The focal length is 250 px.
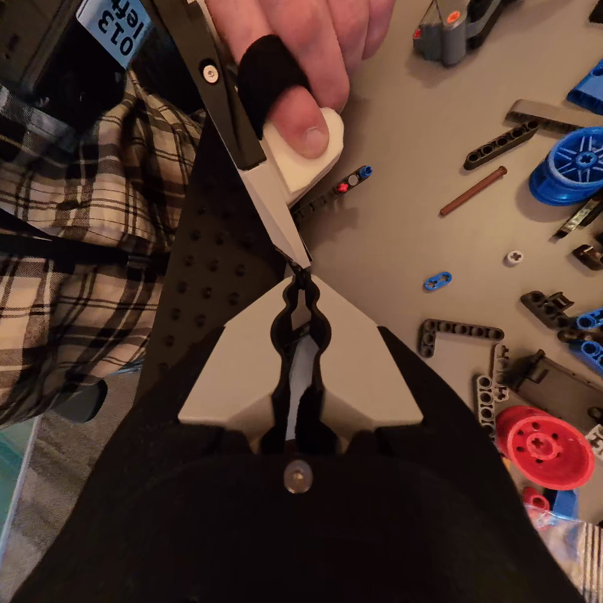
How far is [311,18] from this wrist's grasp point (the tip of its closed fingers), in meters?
0.110

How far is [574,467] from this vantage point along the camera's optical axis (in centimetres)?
11.2

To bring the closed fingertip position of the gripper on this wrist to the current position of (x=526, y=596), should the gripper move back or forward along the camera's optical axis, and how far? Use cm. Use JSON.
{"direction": "back", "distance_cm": 11.6}

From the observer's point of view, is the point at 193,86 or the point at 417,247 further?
the point at 193,86

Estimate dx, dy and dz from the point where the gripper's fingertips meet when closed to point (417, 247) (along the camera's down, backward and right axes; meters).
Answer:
(-0.020, -0.010, 0.074)

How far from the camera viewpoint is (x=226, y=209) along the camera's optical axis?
195mm

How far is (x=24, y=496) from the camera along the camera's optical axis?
1.351 metres

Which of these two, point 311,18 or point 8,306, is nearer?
point 311,18

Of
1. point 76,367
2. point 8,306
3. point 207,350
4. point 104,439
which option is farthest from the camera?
point 104,439

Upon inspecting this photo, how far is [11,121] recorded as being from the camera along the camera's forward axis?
0.134m

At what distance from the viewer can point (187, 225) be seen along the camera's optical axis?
8.12 inches

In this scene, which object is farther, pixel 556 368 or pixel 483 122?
pixel 483 122

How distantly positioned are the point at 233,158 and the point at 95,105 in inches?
4.13

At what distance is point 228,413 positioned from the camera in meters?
0.065

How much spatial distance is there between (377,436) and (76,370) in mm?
264

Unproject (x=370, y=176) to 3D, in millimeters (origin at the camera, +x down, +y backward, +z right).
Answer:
(-88, -180, 49)

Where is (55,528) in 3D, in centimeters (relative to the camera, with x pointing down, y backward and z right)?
(111.5, -124.5, -121.1)

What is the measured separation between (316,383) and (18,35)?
198 millimetres

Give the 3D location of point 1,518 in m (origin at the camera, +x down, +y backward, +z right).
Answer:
(1.182, -1.382, -1.639)

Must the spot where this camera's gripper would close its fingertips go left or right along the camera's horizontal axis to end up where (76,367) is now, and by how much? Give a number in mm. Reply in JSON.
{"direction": "left", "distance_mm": 191}

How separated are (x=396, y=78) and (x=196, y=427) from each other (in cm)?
24.5

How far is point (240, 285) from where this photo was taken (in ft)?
0.600

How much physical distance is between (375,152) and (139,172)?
0.566 feet

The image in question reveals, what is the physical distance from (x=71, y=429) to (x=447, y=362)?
180.7cm

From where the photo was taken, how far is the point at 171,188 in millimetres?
214

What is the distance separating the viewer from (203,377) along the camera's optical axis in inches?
2.91

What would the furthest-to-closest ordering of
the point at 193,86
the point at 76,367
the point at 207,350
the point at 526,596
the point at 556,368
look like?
the point at 193,86
the point at 76,367
the point at 556,368
the point at 207,350
the point at 526,596
